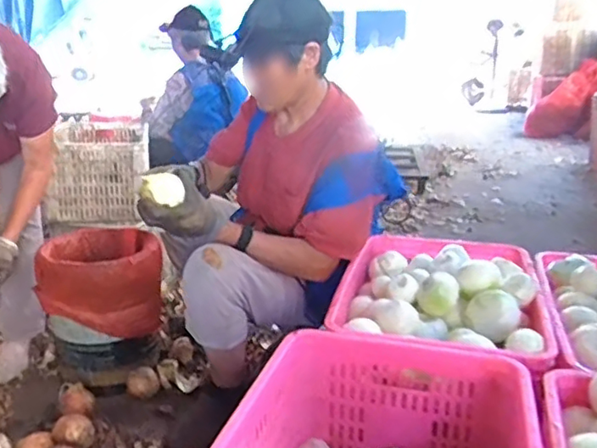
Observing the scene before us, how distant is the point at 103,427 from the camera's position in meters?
1.352

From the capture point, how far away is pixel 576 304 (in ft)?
3.482

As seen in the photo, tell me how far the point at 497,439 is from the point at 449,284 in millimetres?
275

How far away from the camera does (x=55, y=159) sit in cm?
191.6

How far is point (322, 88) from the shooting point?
1297 millimetres

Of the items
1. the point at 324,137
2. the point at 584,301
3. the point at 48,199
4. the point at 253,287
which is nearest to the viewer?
the point at 584,301

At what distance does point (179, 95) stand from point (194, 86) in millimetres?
84

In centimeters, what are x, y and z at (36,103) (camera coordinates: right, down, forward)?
(-65.9, -30.4, 145.5)

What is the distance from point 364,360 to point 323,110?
0.588 metres

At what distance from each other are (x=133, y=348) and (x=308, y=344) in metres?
0.708

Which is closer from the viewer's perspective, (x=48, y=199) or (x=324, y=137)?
(x=324, y=137)

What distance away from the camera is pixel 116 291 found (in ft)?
4.619

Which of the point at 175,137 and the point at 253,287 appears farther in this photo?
the point at 175,137

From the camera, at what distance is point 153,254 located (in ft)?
4.748

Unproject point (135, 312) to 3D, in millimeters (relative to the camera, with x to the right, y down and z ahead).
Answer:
(-408, 222, 1460)

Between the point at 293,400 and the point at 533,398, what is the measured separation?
0.385m

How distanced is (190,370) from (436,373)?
888 millimetres

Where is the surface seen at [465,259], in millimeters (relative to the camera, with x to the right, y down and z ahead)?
(335, 71, 1209)

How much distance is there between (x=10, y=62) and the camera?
139.2 centimetres

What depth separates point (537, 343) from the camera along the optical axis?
3.088 ft

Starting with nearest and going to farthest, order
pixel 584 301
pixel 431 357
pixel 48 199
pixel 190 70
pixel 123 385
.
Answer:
pixel 431 357 < pixel 584 301 < pixel 123 385 < pixel 48 199 < pixel 190 70

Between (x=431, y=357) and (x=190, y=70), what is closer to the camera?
(x=431, y=357)

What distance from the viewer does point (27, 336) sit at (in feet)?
5.424
